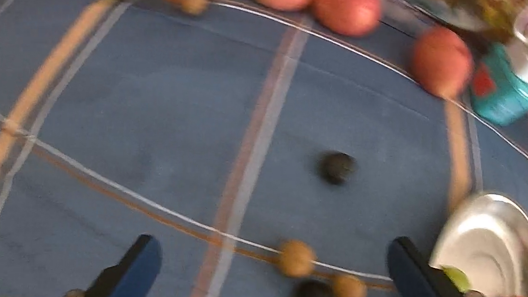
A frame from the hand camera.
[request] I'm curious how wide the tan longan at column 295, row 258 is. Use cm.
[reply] 2.4 centimetres
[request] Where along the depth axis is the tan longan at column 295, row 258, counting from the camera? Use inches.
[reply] 7.1 inches
